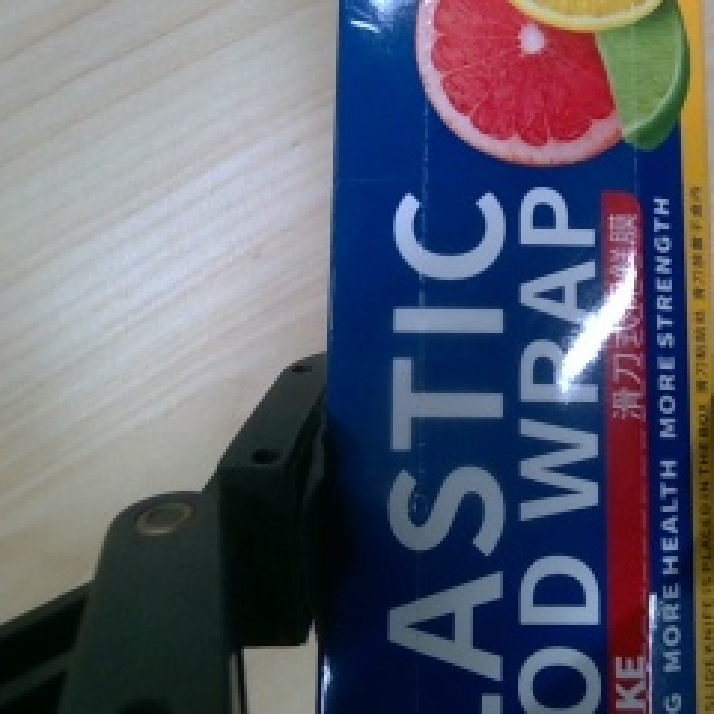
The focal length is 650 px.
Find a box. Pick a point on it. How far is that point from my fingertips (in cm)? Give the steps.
Where the fingertips would meet: pixel (501, 400), depth ≈ 11.4 cm
Box: pixel (522, 599), depth ≈ 8.2 cm
Ahead = object depth - fingertip depth = 8.2 - 11.4 = -3.2 cm
Right of the fingertips ≈ 0.0 cm
Down from the fingertips ≈ 2.3 cm
Straight-line distance = sqrt(ahead^2 + right^2 + down^2) = sqrt((-3.2)^2 + 0.0^2 + 2.3^2) = 3.9 cm
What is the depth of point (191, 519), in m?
0.067
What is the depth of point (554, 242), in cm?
8.8
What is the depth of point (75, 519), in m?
0.195
